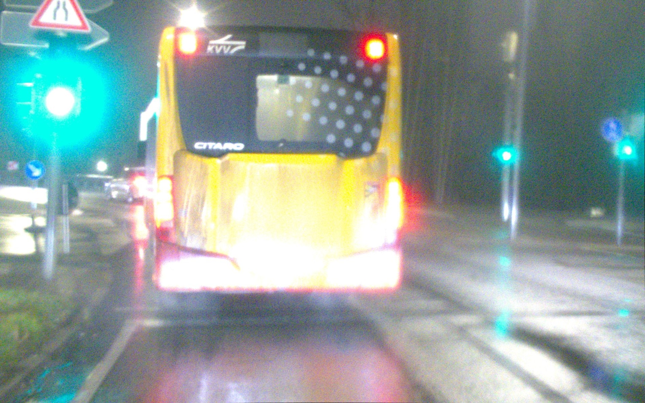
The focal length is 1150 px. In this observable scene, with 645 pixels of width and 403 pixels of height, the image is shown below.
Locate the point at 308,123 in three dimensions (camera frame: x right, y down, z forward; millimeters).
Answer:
(-116, -706, 11060)

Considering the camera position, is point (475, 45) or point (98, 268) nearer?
point (98, 268)

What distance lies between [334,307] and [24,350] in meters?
3.07

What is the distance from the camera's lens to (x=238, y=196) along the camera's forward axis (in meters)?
11.0

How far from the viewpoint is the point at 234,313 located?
11020 mm

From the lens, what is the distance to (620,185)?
99.0ft

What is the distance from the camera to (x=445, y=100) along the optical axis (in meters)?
57.9

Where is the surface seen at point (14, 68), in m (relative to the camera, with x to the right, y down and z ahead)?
(-4.34, -1.82, 16.33)

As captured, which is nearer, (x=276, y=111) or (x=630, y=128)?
(x=276, y=111)

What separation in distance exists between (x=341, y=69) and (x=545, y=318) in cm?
383

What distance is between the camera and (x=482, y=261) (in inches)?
836

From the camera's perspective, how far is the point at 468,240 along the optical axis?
28.4m

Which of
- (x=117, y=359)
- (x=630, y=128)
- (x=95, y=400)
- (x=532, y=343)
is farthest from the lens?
(x=630, y=128)

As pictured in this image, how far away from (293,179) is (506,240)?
58.5 feet

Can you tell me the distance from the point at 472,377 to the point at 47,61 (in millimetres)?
9542

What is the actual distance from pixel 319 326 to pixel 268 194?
5.39 feet

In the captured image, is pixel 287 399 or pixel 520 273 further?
pixel 520 273

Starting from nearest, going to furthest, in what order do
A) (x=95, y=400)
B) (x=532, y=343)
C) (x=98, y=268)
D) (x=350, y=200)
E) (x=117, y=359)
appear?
(x=95, y=400), (x=117, y=359), (x=532, y=343), (x=350, y=200), (x=98, y=268)

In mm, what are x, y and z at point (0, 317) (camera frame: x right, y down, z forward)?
(-3095, 1158, 11138)

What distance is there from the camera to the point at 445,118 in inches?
2266

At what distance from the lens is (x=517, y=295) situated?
1495cm

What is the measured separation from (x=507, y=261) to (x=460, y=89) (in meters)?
37.0

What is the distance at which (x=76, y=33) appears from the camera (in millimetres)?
16223
